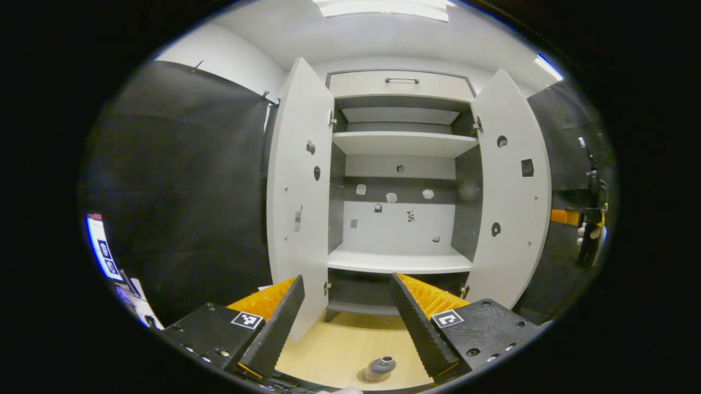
- Find the depth of the point at [308, 113].
[1] 15.0 centimetres [2] 32.8 centimetres
- 2
- Find the depth of the point at [387, 185].
[1] 109.7 centimetres [2] 71.7 centimetres
- 2
- Find the depth of the point at [493, 153].
[1] 51.2 centimetres [2] 32.2 centimetres
- 2
- Find the depth of the point at [435, 299].
[1] 9.1 centimetres [2] 3.2 centimetres [3] 15.1 centimetres [4] 5.4 centimetres
- 1
- Find the depth of the point at [262, 238].
[1] 101.9 centimetres [2] 446.9 centimetres [3] 273.0 centimetres [4] 166.8 centimetres
- 1
